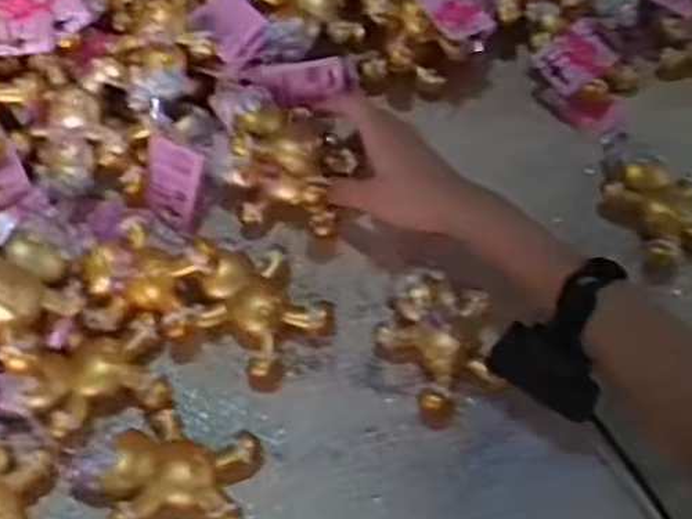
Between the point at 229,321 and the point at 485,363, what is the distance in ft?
0.577

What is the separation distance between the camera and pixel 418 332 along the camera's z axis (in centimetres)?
62.3

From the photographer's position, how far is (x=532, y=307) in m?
0.582

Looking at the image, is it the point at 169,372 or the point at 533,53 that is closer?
the point at 169,372

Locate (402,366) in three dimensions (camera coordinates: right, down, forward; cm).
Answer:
(3.8, 7.2, 61.9)

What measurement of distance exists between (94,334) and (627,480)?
357 millimetres

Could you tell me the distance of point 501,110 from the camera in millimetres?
770

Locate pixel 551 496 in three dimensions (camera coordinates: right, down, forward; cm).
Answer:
(13.0, 15.0, 58.3)

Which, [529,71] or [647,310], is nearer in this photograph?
[647,310]

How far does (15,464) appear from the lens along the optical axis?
1.822 feet

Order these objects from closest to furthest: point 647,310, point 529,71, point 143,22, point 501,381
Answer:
point 647,310
point 501,381
point 143,22
point 529,71

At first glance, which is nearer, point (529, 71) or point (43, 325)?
point (43, 325)

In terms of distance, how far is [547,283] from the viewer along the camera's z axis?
55.8cm

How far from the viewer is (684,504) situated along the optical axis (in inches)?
21.85

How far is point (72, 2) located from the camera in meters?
0.645

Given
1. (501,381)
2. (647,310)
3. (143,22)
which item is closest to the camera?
(647,310)

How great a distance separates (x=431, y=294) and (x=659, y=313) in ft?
0.490

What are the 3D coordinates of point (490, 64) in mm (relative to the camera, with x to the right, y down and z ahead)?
(122, -165, 760)

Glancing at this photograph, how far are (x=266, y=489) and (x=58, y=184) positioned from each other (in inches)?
10.16

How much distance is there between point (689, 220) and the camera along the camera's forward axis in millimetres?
667

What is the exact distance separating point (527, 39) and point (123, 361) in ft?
1.359

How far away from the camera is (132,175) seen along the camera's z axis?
2.137ft

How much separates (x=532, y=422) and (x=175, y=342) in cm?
24.4
